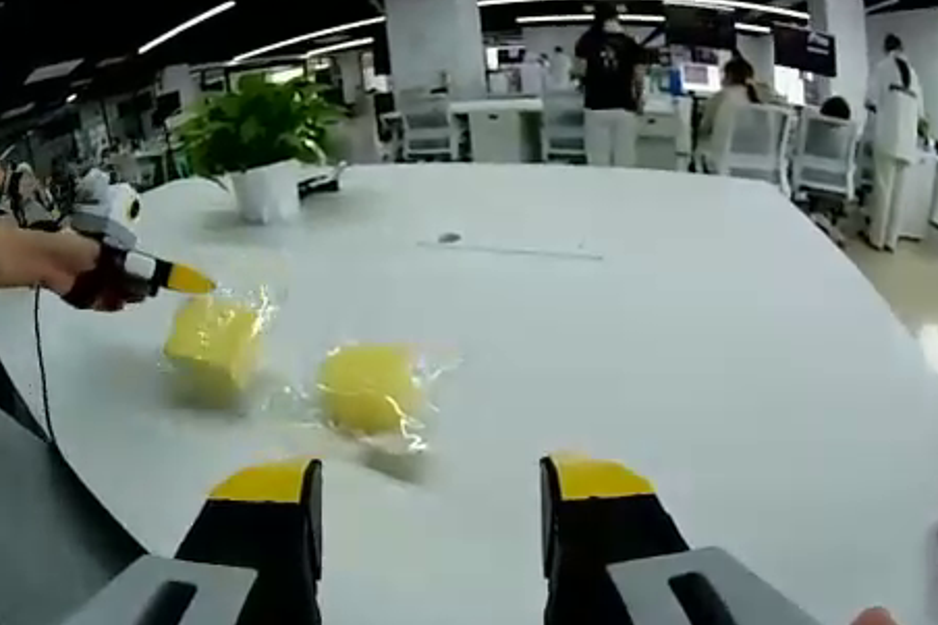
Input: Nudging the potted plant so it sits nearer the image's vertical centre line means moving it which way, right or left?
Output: Right.
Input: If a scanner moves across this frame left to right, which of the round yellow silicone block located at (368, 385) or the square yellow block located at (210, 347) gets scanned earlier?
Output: The square yellow block.
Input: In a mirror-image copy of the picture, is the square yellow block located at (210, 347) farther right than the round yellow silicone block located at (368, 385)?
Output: Yes.
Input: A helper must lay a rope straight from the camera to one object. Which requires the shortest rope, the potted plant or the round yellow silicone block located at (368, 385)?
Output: The round yellow silicone block.
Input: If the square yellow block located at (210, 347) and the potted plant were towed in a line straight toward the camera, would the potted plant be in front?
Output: No.
